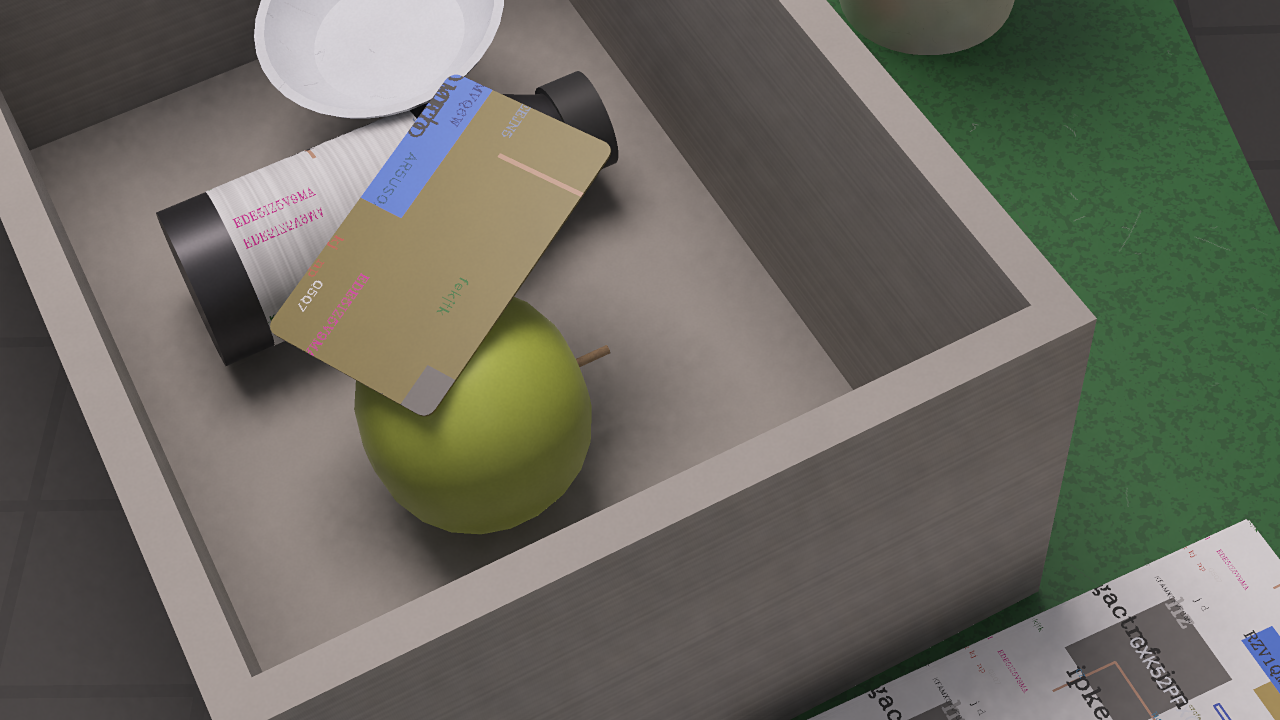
farthest of the point at (939,21) and the card located at (440,243):
the point at (939,21)
depth of the point at (1157,571):
19.3 in
camera-to-point at (170,133) distance:
24.5 in
the point at (668,639) vs the point at (212,556) closest:
the point at (668,639)
the point at (629,491) depth from viewpoint:
20.9 in
